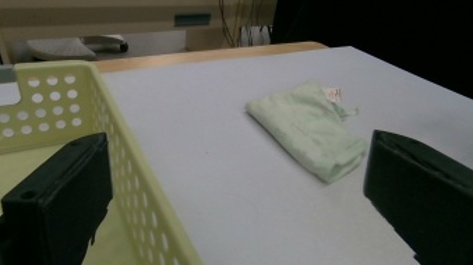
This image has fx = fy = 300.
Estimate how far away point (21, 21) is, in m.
1.233
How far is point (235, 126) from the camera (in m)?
0.369
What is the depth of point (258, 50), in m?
0.660
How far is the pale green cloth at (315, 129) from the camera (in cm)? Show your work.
True size ≈ 13.1 cm
Edge pixels: (279, 93), (353, 167)
Size in the image = √((353 - 279)² + (167 - 93)²) = 105 px
Distance from the camera = focal length · true size / size in the image = 300 · 13.1 / 105 = 37.4 cm
